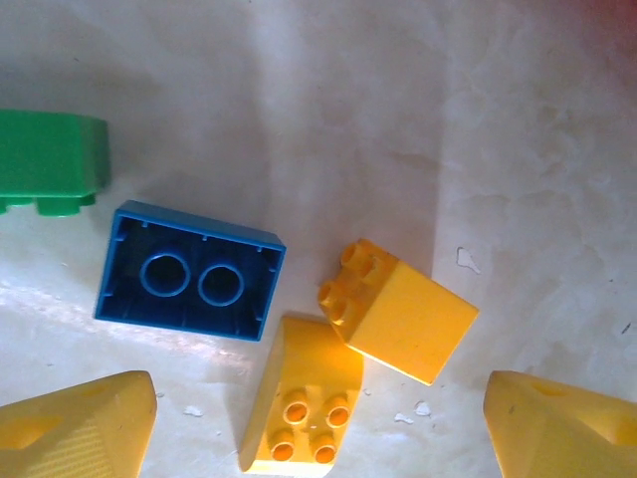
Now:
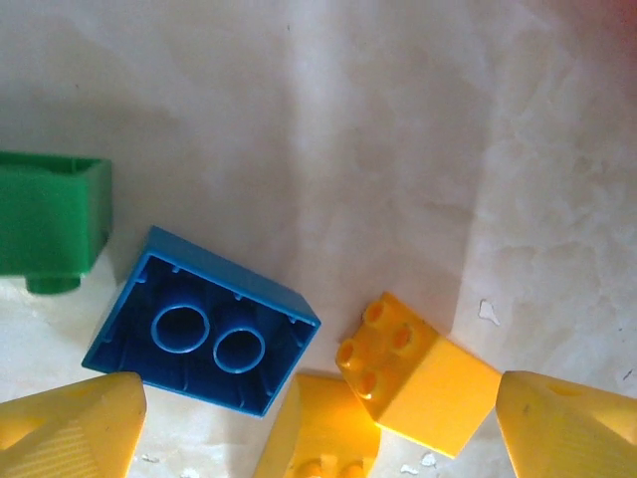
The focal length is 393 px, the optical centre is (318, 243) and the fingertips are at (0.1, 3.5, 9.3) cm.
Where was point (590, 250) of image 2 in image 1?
[566, 198]
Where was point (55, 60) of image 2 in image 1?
[57, 39]
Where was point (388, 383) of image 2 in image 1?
[357, 310]
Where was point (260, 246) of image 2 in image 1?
[239, 196]
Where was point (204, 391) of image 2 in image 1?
[202, 325]
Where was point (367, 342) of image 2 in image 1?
[343, 281]
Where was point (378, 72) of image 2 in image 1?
[334, 35]
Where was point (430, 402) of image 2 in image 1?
[398, 326]
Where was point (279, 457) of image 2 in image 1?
[269, 390]
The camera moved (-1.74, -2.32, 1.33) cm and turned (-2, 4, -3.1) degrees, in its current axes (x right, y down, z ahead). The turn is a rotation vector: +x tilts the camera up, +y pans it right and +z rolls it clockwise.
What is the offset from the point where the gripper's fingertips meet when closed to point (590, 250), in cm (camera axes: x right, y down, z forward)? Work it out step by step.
Same point in image 1: (566, 198)
Lens distortion: small
Without the rotation = (566, 198) rotated by (2, -4, 3.1) degrees = (532, 198)
Shift in x = 532 - 590 = -58 px
Pixels from centre = 532 - 318 = 214 px
Depth = (focal length * move right - pixels from centre * move ahead) / shift = (393 * (-1.74) - 214 * 1.33) / (-58) = (-683.82 - 284.62) / (-58) = -968.44 / (-58) = 16.7 cm
Right of the camera = (x - centre x) * depth / focal length = (590 - 318) * 16.7 / 393 = 11.6 cm
Down from the camera = (y - centre y) * depth / focal length = (250 - 243) * 16.7 / 393 = 0.3 cm
Offset = (right, down, depth) - fingertips = (11.6, 0.3, 16.7) - (0.1, 3.5, 9.3) = (11.5, -3.2, 7.4) cm
Would the fingertips close on that exact spot? no
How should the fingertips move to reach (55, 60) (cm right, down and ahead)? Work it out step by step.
Same point in image 1: (57, 39)
Lens distortion: small
Without the rotation = (57, 39) rotated by (2, -4, 3.1) degrees = (22, -5)
Shift in y = -5 - 60 = -65 px
Pixels from centre = -5 - 243 = -248 px
Depth = (focal length * move down - pixels from centre * move ahead) / shift = (393 * (-2.32) - (-248) * 1.33) / (-65) = (-911.76 - (-329.84)) / (-65) = -581.92 / (-65) = 9.0 cm
Right of the camera = (x - centre x) * depth / focal length = (55 - 318) * 9.0 / 393 = -6.0 cm
Down from the camera = (y - centre y) * depth / focal length = (60 - 243) * 9.0 / 393 = -4.2 cm
Offset = (right, down, depth) - fingertips = (-6.0, -4.2, 9.0) - (0.1, 3.5, 9.3) = (-6.1, -7.7, -0.3) cm
Would the fingertips close on that exact spot? no
